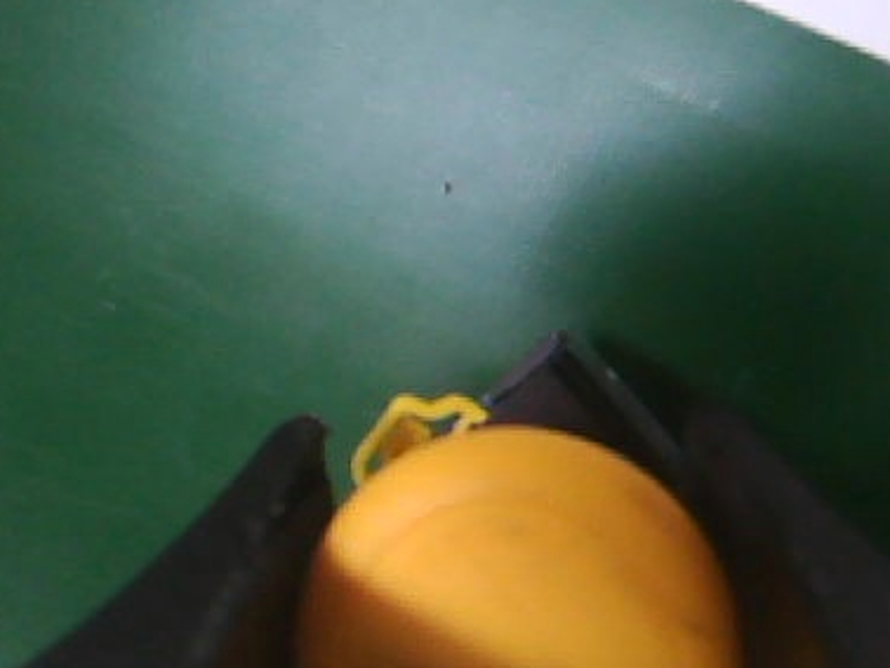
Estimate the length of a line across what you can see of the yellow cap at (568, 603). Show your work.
True size ~ 3.4 cm
Endpoints: (304, 603), (731, 603)
Apparent size = 731 - 304 = 427 px
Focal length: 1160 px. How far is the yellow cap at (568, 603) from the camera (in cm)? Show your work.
Distance = focal length * true size / apparent size = 1160 * 3.4 / 427 = 9.2 cm
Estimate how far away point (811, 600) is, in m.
0.081
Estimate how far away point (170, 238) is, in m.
0.186
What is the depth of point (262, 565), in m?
0.086
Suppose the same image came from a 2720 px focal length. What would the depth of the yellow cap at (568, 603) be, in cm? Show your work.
Distance = focal length * true size / apparent size = 2720 * 3.4 / 427 = 21.7 cm
